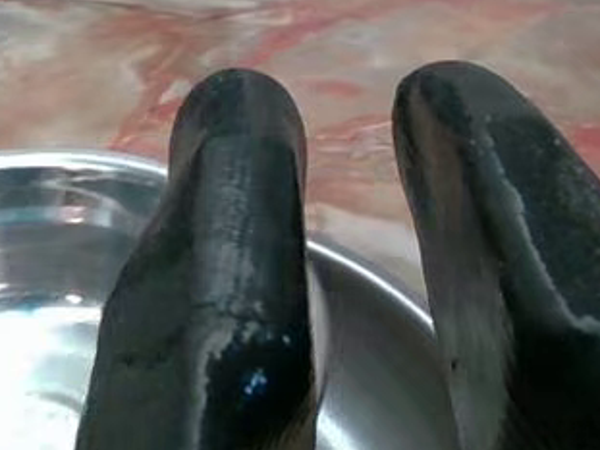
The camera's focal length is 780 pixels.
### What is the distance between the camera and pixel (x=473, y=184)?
Around 7.4 cm.

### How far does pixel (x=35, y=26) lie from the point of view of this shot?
Around 45.8 cm.

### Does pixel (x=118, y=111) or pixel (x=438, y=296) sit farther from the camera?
Pixel (x=118, y=111).

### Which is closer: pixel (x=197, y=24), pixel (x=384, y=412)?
Pixel (x=384, y=412).

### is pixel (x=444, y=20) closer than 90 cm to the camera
Yes.

